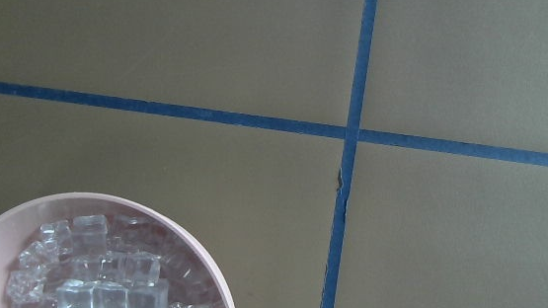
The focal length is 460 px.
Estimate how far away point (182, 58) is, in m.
0.385
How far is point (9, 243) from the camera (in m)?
0.317
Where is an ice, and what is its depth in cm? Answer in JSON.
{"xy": [110, 295], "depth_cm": 31.7}
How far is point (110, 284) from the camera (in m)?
0.323
